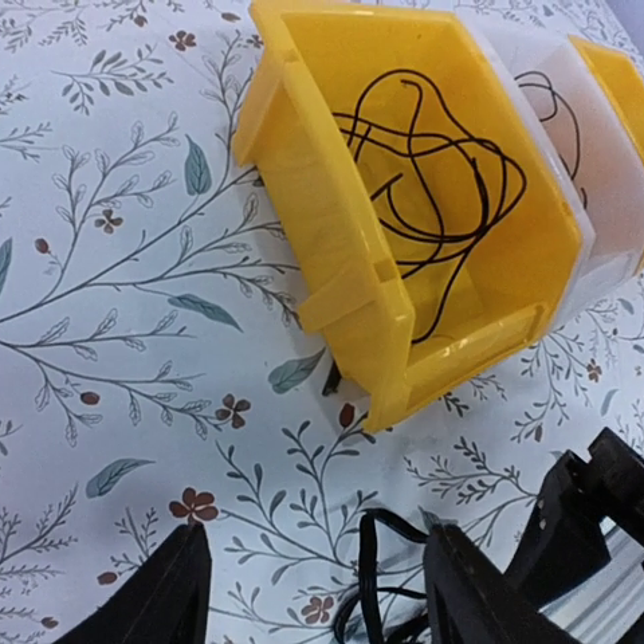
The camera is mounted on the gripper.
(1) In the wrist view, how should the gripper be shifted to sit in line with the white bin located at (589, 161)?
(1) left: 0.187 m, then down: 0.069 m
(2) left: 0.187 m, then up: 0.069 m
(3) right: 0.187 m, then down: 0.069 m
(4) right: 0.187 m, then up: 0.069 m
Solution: 4
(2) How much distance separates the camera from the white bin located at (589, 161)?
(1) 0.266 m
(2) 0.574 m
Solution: 1
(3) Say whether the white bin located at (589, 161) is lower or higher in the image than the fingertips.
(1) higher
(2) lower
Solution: 1
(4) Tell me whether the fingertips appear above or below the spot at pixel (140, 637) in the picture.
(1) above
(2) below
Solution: 1
